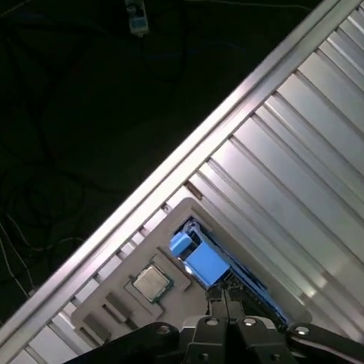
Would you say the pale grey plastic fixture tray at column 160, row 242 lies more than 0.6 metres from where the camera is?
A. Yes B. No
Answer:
B
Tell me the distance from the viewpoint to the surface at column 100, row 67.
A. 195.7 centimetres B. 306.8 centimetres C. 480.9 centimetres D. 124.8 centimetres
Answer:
D
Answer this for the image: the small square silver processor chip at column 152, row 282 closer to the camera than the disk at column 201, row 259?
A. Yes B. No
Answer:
B
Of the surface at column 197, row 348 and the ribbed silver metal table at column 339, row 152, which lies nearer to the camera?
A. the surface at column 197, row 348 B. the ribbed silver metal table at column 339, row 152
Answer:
A
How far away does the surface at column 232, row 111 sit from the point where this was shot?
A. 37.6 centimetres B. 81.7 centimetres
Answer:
A
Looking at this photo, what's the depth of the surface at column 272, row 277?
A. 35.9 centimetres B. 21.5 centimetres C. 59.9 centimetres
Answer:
A
